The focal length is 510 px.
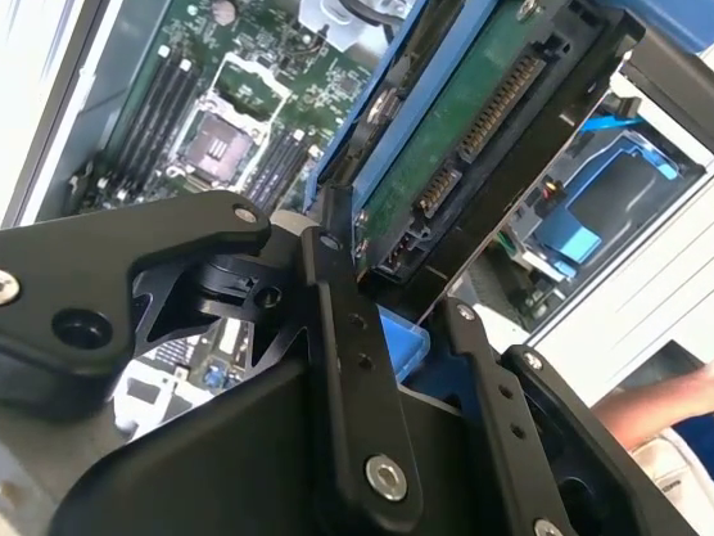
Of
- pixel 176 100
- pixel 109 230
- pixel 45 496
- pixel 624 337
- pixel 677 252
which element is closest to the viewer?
pixel 45 496

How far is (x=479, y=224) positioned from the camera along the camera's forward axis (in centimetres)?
11.0

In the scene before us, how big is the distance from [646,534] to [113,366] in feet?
0.27

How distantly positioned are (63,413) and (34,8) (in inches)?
20.99

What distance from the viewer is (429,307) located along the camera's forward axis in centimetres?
11.9

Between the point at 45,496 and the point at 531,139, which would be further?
the point at 531,139

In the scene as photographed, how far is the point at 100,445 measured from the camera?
0.06 metres

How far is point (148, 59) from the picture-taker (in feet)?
1.47

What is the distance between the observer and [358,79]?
0.47 metres

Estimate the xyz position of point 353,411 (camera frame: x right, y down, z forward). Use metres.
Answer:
(0.000, 0.020, 0.071)

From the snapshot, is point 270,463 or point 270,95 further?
point 270,95

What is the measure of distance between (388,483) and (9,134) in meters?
0.59

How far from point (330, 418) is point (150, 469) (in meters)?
0.02

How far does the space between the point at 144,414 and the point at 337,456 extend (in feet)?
2.34

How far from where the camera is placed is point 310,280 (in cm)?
9.6

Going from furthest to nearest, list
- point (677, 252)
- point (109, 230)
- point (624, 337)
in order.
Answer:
point (624, 337), point (677, 252), point (109, 230)

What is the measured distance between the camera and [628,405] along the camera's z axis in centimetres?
91.8

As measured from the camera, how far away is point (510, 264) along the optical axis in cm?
49.2

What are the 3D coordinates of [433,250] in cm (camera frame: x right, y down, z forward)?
(1.7, -0.4, 11.4)

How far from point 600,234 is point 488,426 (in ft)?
1.27

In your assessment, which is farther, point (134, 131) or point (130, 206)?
point (134, 131)

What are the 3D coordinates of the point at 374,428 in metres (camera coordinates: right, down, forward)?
(0.002, 0.022, 0.070)

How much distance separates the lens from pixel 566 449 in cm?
9.9
